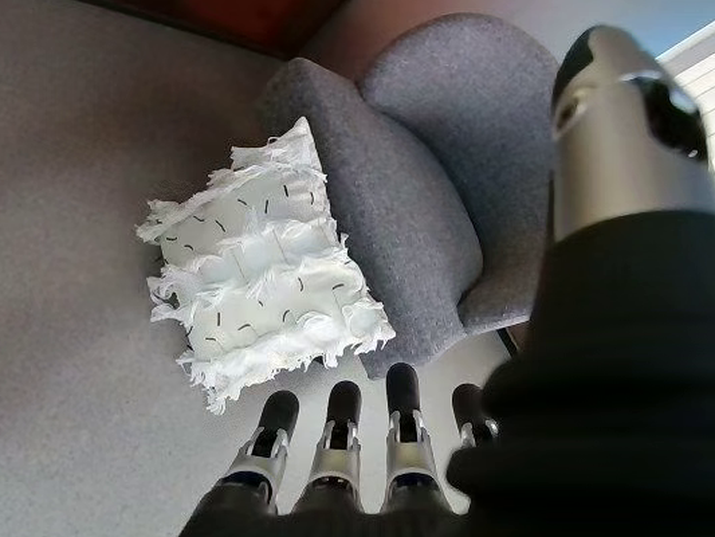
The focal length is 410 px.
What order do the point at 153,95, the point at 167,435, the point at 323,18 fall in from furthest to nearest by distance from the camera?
the point at 323,18 > the point at 153,95 > the point at 167,435

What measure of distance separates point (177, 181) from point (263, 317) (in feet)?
1.493

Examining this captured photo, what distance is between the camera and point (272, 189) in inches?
26.27

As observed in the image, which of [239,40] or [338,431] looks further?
[239,40]

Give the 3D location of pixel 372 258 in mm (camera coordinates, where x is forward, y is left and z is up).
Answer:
(727, -27, 18)

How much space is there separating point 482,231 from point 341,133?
1.851 feet

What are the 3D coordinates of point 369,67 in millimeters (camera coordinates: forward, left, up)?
(899, -27, 430)

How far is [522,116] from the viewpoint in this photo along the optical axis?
42.58 inches

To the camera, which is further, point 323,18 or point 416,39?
point 323,18

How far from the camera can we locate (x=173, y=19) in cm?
115.1

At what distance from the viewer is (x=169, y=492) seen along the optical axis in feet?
2.154

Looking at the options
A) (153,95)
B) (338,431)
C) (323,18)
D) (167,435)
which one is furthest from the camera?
(323,18)

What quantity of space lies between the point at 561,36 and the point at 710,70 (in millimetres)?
850

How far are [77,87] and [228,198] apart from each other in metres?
0.461

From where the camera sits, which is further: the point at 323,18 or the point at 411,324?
the point at 323,18

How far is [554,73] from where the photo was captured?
1053 mm

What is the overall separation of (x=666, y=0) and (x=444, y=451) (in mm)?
1406

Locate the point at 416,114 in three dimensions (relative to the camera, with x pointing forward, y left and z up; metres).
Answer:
(1.019, -0.146, 0.377)

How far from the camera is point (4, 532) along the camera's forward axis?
1.642 feet

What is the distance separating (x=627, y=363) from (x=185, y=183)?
1.019 metres

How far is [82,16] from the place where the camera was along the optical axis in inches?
36.60

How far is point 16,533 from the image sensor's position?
1.668ft

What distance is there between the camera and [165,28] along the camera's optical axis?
3.635 ft
